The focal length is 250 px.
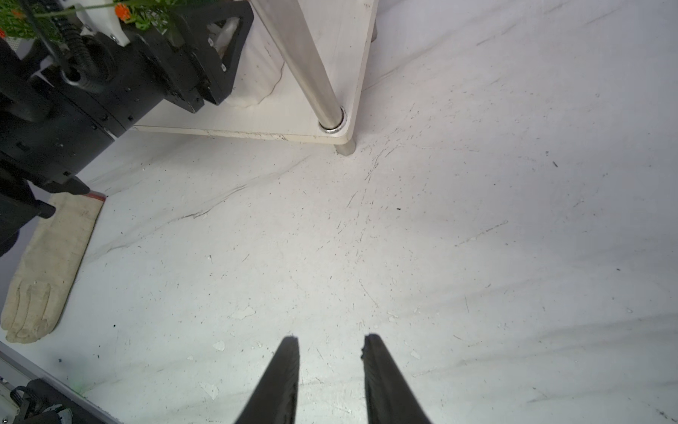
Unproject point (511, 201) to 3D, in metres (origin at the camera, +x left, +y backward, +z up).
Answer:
(-0.174, -0.264, 0.011)

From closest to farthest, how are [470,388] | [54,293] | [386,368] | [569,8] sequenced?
[386,368] < [470,388] < [569,8] < [54,293]

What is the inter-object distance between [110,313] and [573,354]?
0.57 meters

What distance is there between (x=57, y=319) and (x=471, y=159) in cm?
65.3

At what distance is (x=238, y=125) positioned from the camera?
297mm

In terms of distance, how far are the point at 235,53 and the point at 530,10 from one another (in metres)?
0.34

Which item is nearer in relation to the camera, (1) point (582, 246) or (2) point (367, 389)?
(2) point (367, 389)

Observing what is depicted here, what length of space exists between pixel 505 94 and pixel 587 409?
0.922 feet

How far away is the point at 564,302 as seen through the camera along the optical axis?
0.776 feet

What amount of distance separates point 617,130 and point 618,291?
5.57 inches

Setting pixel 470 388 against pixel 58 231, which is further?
pixel 58 231

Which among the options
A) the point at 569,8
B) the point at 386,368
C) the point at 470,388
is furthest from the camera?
the point at 569,8

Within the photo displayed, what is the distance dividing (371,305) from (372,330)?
0.078 feet

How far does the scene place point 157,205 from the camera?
394 millimetres

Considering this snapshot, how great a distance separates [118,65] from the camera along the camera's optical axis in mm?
183

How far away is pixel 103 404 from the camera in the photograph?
1.129 feet

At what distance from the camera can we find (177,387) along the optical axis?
31.9cm

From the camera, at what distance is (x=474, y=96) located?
0.971 ft

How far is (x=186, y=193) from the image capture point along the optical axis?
0.38 metres

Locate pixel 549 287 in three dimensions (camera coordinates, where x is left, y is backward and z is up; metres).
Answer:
(-0.192, -0.242, -0.064)

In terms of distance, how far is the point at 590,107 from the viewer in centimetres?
26.3

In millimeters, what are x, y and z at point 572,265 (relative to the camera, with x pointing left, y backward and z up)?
(-211, -241, -45)

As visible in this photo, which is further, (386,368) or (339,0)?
(339,0)
